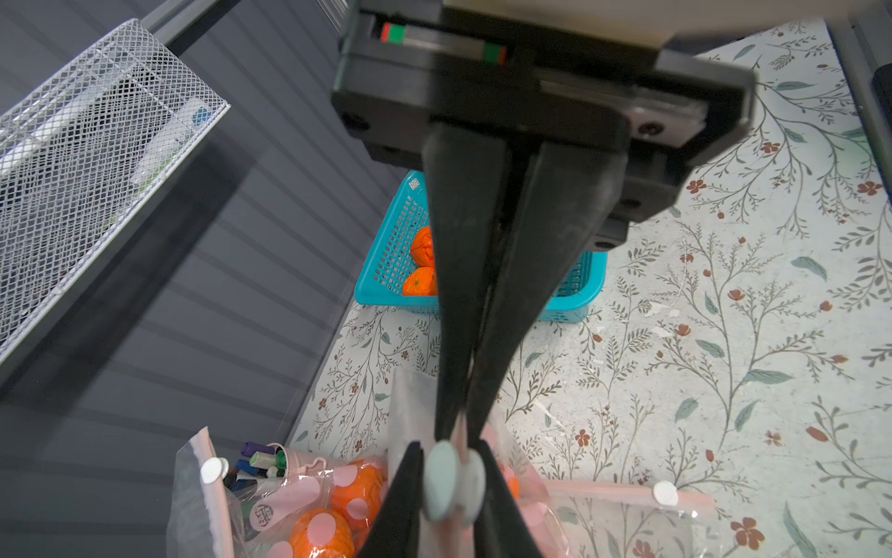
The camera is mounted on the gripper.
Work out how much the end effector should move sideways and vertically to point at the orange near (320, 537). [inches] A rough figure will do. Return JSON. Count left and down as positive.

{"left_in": 5, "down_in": 10}

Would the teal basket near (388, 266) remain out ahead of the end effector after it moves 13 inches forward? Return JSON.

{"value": true}

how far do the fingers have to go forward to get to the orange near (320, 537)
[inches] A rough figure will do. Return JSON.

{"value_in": 4}

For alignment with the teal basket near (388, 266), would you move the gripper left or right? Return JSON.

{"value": "left"}

